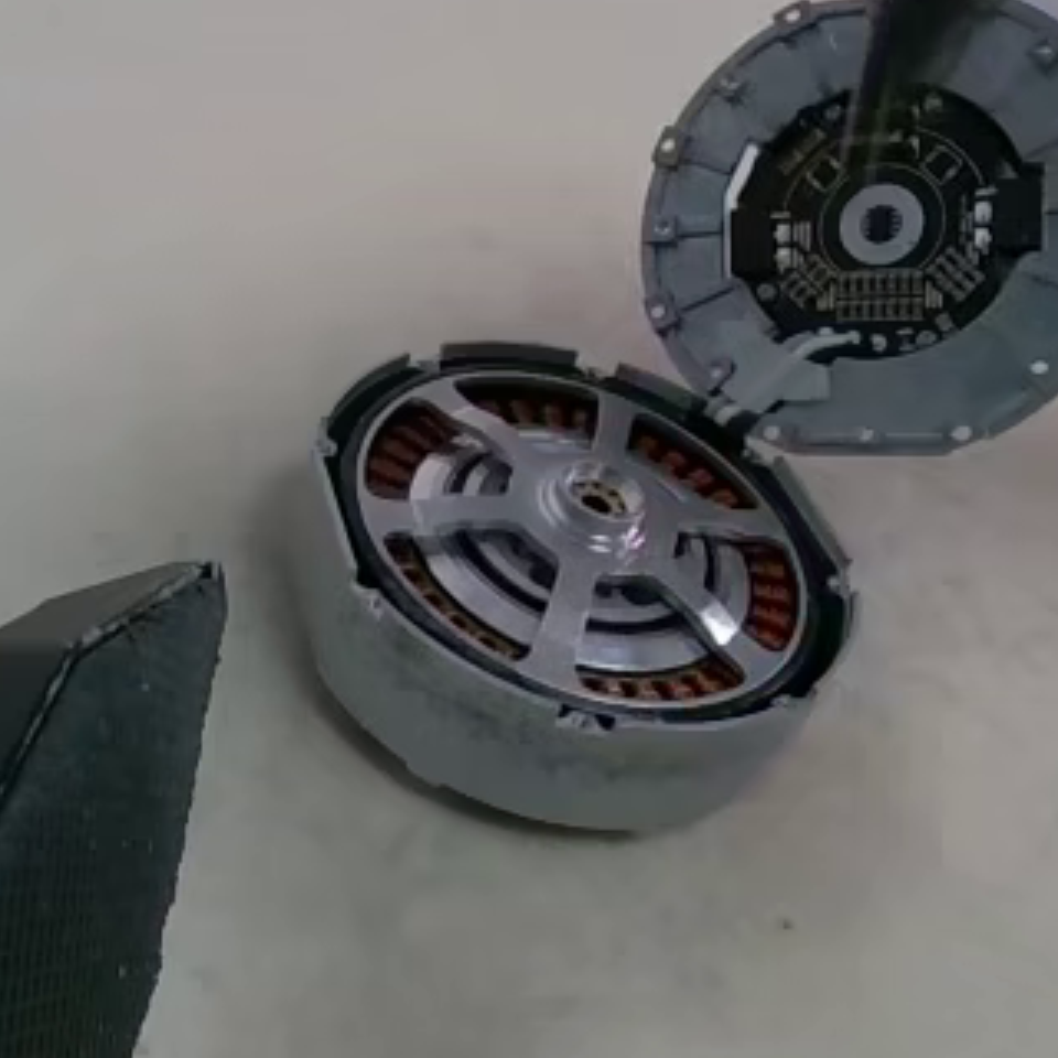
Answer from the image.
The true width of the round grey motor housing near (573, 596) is 8.7 cm.
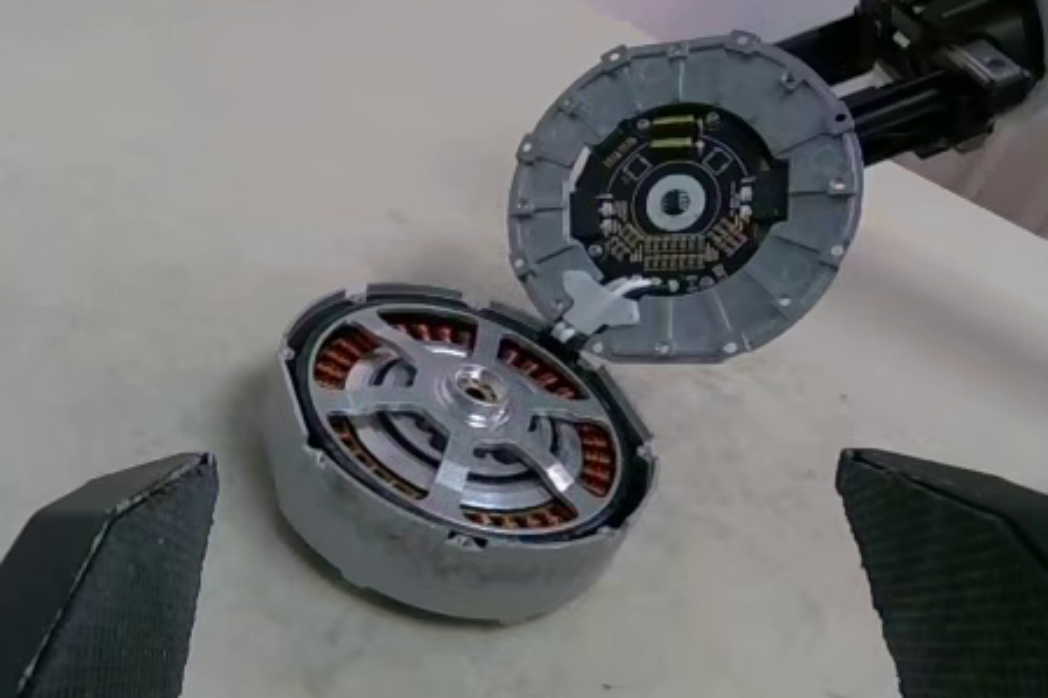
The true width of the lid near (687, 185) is 8.9 cm.
